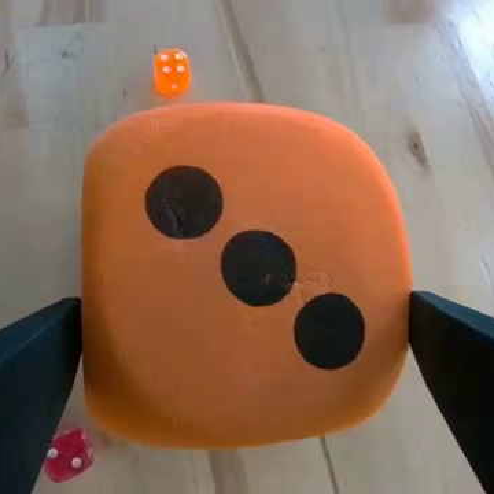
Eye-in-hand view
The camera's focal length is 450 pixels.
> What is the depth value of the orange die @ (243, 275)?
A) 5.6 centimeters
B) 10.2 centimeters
B
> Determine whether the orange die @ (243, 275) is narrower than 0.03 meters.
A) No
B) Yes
A
